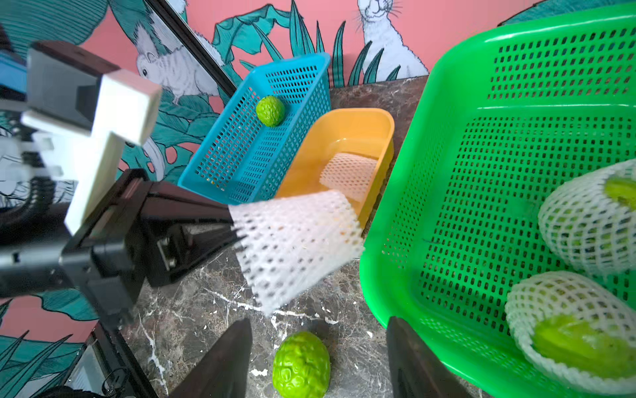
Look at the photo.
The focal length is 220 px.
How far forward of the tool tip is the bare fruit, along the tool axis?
88 mm
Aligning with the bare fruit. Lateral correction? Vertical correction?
Left: 18 mm, down: 179 mm
